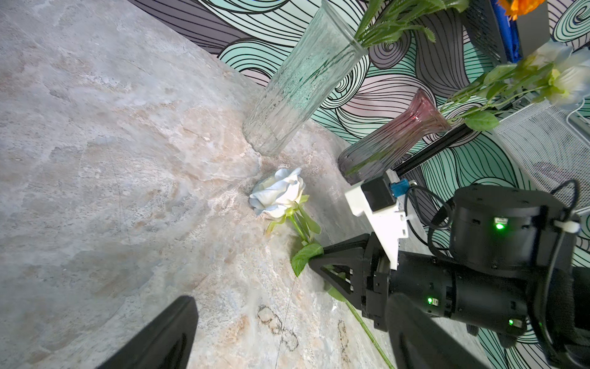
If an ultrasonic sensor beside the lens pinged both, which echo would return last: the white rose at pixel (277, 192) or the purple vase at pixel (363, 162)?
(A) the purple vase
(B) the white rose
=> (A)
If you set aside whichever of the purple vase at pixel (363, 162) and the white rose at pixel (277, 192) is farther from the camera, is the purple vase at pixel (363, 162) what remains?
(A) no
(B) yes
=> (A)
